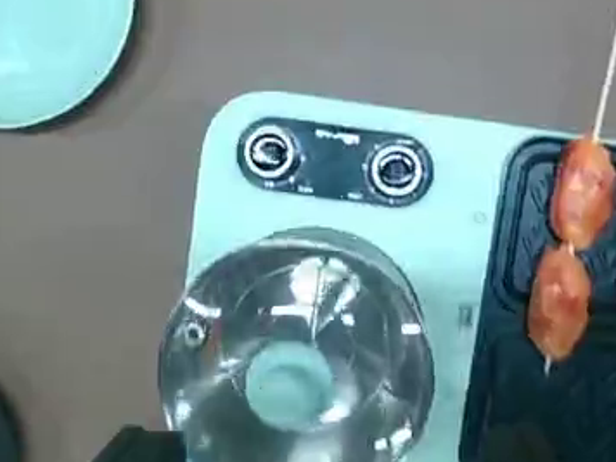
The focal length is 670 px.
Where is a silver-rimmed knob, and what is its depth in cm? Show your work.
Position in the image: (269, 146)
Opposite edges: (270, 125), (270, 179)
Span in the image = 179 - 125 = 54 px
Physical span ~ 3.6 cm
Depth = focal length * physical span / span in the image = 670 * 3.6 / 54 = 44.7 cm
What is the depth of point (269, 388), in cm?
35.1
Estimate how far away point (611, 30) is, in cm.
50.3
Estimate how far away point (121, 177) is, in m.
0.517
